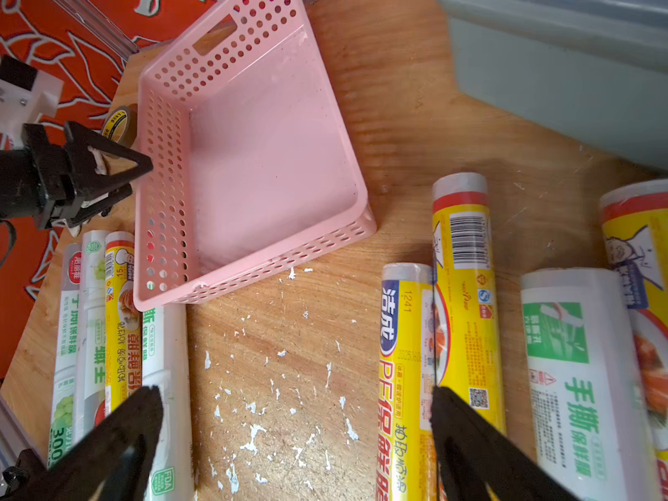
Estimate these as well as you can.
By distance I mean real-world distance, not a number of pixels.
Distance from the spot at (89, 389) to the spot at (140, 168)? 27.1 centimetres
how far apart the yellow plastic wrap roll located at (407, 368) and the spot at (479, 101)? 23.4 centimetres
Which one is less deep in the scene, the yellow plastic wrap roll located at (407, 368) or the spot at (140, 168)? the yellow plastic wrap roll located at (407, 368)
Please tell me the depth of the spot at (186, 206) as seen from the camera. 38.1 centimetres
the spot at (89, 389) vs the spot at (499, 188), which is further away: the spot at (89, 389)
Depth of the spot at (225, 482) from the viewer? 27.4 centimetres
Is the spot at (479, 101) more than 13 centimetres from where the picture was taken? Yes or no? yes
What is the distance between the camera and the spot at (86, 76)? 58.6 centimetres
